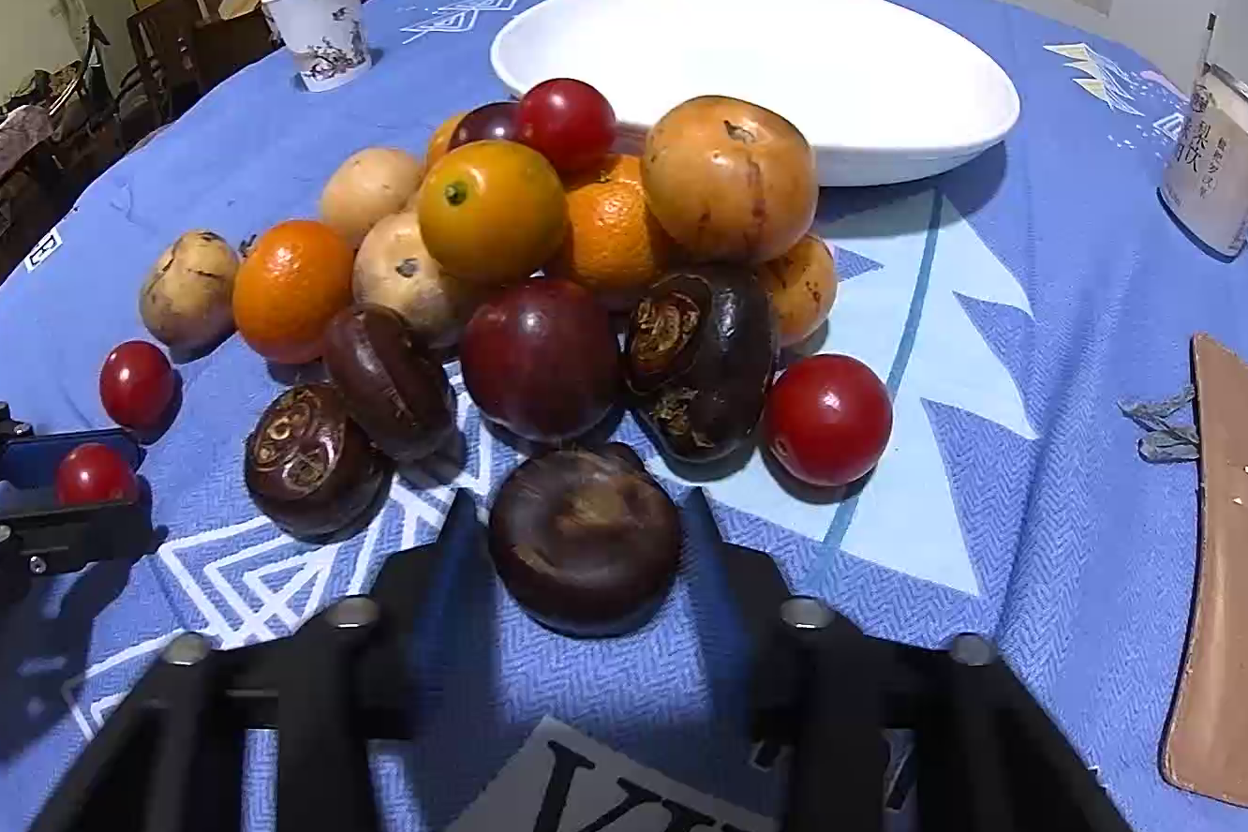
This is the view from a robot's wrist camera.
grip width for the dark fruit: 1.5 in
the dark fruit depth from viewpoint: 4.3 in
